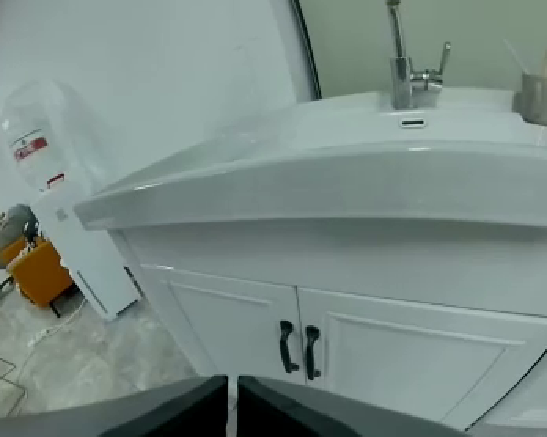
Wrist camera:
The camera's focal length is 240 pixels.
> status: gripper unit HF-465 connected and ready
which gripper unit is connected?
unit HF-465
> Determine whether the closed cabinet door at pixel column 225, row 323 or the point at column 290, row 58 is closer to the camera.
closed cabinet door at pixel column 225, row 323
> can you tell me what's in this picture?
a white sink with a chrome faucet sits on a white cabinet with black handles, with a water dispenser and something orange off to the left.
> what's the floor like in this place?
it's a light grey floor with a mottled, marble-like look.
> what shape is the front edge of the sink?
it's a long edge that looks gently curved.
